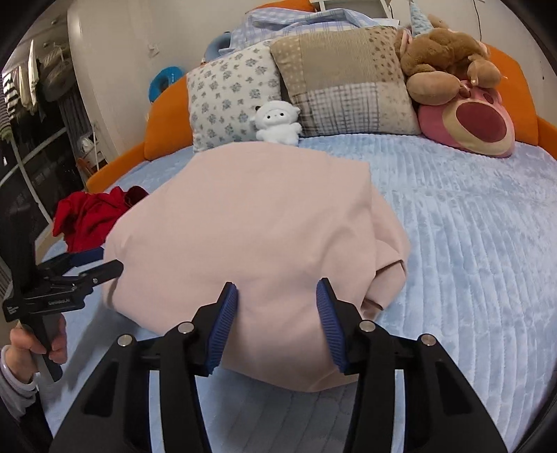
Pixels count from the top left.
1. what is distance between the spot at (146,296) and the spot at (285,62)
[cm] No need to be exact.
65
2. what is distance between the spot at (422,355) and the spot at (117,288)
[cm] No need to be exact.
24
3. what is distance between the spot at (270,123) and the spot at (342,401)
[cm] No need to be exact.
61
4. Can you tell how far the spot at (342,401) is from the camera? [cm] No need to be exact.
11
5. Please identify which of the spot at (285,62) and the spot at (146,296) is nearest the camera.
spot at (146,296)
6. what depth is the spot at (422,355) at
[cm] No need to be exact.
5
7. How far does the camera sit from the spot at (270,123)? [cm] No need to be exact.
54
